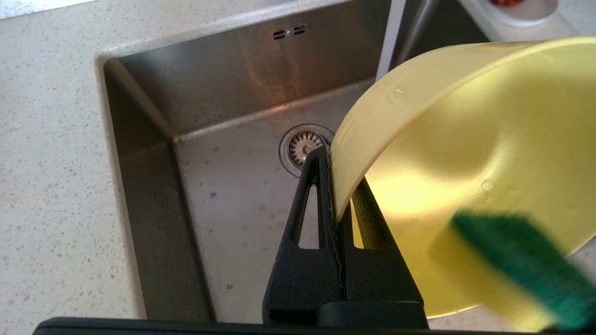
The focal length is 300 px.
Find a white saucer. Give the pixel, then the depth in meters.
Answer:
(512, 19), 0.392 meters

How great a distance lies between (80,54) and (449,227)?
0.436 metres

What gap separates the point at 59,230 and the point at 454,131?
346mm

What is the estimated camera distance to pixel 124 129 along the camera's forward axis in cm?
36.5

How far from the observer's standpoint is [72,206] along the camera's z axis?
0.296 m

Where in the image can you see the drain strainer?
(302,146)

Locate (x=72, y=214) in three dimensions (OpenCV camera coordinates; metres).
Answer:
(-0.223, 0.041, 0.294)

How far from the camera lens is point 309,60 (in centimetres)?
50.3

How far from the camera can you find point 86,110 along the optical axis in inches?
13.21

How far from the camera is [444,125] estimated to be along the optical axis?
15.2cm

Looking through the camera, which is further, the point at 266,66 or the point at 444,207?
the point at 266,66

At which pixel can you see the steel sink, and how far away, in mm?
(223, 204), 514 mm

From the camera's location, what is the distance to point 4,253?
0.277 meters

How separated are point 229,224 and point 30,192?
26.3 centimetres

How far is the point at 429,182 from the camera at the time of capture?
6.47 inches

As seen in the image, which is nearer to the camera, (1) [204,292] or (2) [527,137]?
(2) [527,137]

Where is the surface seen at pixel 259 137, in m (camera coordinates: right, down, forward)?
(-0.075, -0.064, 0.561)

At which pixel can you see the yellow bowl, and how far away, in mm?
(465,140), 154 mm

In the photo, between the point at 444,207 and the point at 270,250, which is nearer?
the point at 444,207

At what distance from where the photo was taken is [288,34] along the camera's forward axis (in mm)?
440

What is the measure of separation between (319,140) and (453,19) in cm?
27.9
